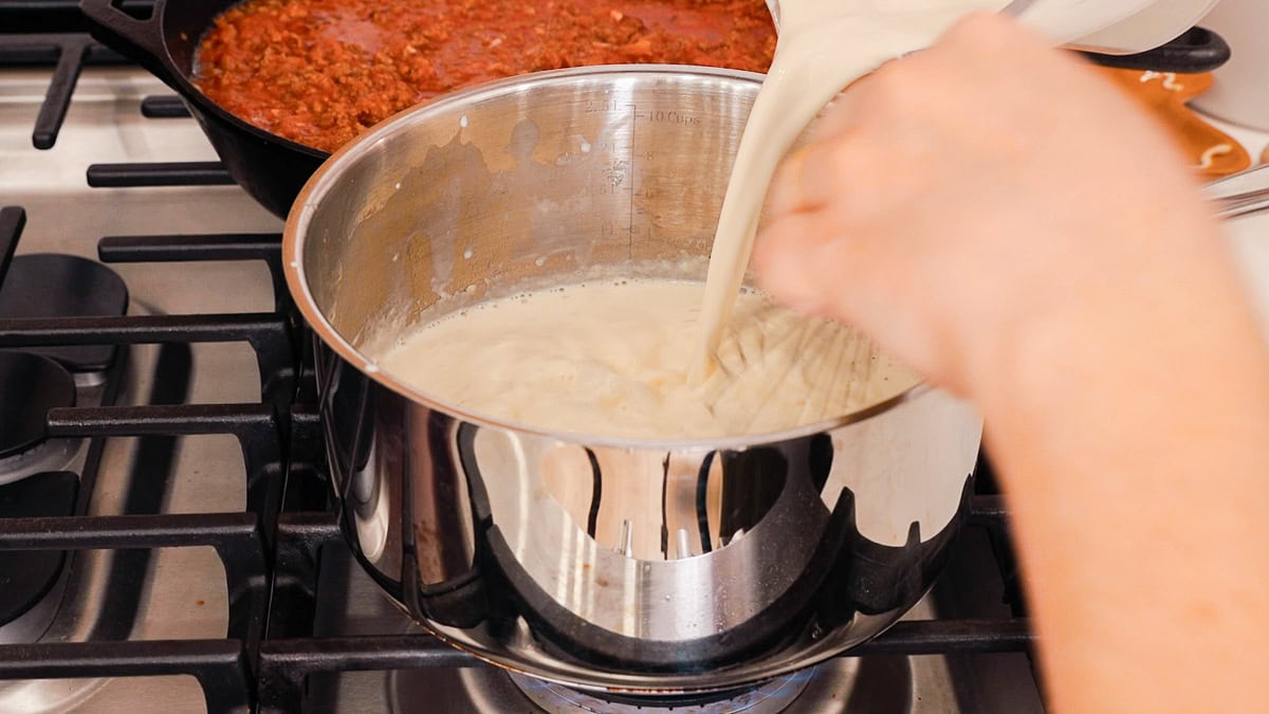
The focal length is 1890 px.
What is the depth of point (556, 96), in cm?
71.7
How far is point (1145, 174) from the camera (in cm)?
49.3
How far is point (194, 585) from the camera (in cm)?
68.4
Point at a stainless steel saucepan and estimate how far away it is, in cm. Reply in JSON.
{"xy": [594, 498], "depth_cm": 53.5}
